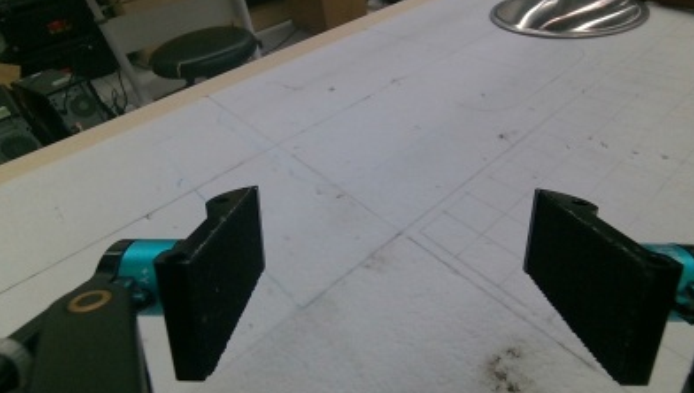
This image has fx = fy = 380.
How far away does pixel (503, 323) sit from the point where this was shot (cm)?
15.3 cm.
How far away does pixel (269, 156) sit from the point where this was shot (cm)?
26.8 cm.
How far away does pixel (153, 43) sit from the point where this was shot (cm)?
167.1 cm.
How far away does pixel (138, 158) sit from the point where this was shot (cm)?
29.3 cm.
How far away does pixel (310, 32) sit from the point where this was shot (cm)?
235.3 cm.
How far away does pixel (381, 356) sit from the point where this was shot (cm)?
15.1 cm.
